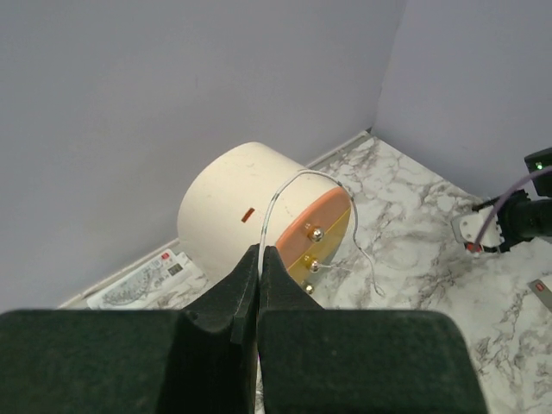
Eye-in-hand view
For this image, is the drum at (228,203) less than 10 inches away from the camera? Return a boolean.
false
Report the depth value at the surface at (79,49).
38.4 centimeters from the camera.
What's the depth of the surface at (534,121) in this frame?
Maybe 66.8 centimeters.
